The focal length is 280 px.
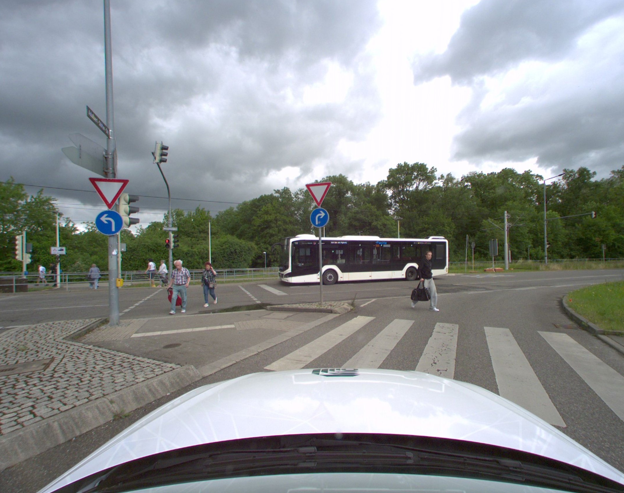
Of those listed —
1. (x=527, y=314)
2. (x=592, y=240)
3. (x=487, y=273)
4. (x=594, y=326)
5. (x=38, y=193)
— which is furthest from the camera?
(x=592, y=240)

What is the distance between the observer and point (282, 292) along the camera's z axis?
13237 mm

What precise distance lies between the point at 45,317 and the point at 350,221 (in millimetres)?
41203

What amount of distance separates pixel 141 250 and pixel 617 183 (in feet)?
323

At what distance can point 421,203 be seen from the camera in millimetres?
75790

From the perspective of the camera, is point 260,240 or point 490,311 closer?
point 490,311

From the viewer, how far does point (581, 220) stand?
65116 mm

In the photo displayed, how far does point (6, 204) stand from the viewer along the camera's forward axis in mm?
29545

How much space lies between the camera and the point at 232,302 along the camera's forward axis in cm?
1052

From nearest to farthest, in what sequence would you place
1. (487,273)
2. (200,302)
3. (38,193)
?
(200,302)
(487,273)
(38,193)

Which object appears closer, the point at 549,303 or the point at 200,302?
the point at 549,303

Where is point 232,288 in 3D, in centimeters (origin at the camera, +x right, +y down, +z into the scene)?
(-435, 233, 1597)

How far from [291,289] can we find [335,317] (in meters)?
7.42

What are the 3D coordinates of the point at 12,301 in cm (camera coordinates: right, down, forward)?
(-1224, 228, 1246)

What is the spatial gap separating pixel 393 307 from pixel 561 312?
458cm

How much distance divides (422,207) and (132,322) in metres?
69.0

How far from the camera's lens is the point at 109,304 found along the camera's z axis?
11.0 meters

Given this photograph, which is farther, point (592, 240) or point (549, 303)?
point (592, 240)

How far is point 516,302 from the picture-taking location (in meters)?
9.09

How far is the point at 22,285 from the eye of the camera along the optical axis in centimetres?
1549

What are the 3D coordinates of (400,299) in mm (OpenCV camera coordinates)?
(3235, 1929, 10036)

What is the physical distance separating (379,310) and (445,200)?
63.7 metres

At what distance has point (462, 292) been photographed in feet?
38.7
